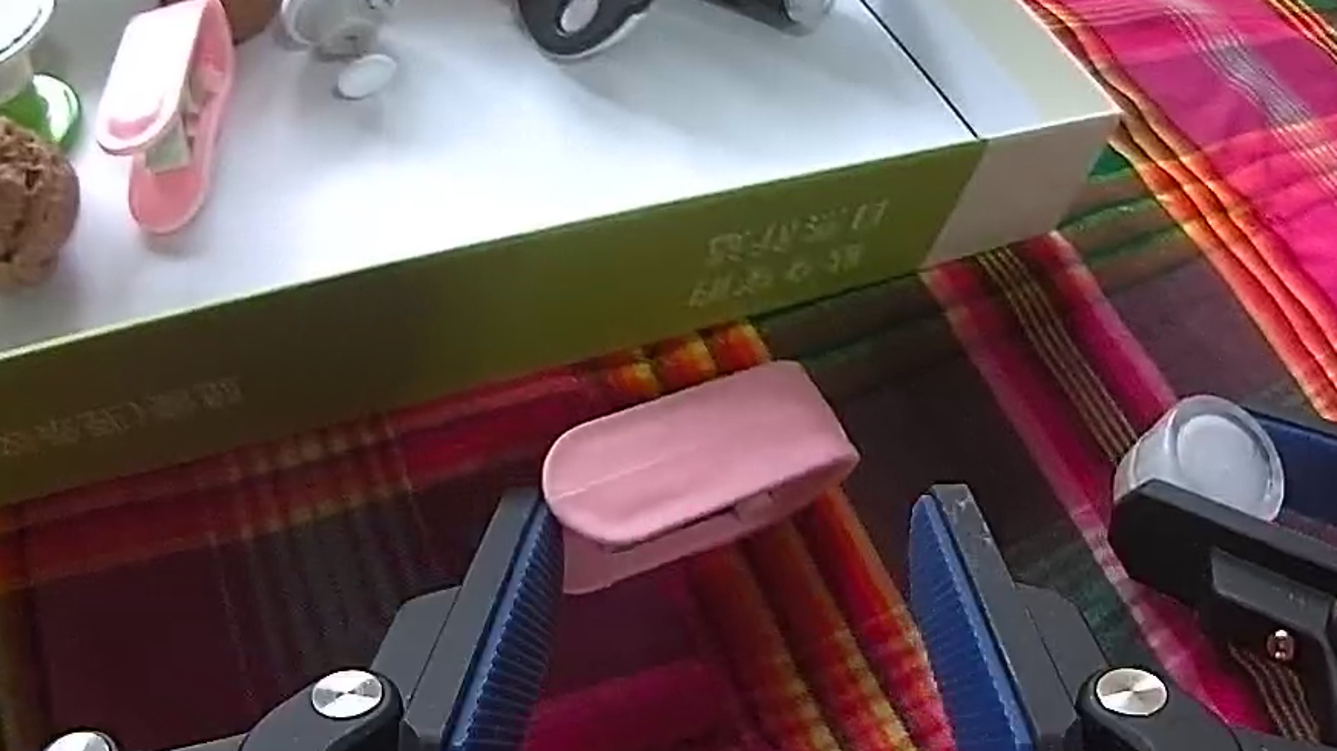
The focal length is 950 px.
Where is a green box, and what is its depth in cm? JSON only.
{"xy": [368, 334], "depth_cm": 12.3}
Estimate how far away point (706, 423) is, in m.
0.125
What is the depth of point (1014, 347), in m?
0.174
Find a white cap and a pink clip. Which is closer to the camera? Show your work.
White cap: at (1204, 457), depth ≈ 14.4 cm
Pink clip: at (698, 465), depth ≈ 12.0 cm
Compare the depths: 12.0 < 14.4
Closer to the camera: pink clip
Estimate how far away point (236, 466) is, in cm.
13.0
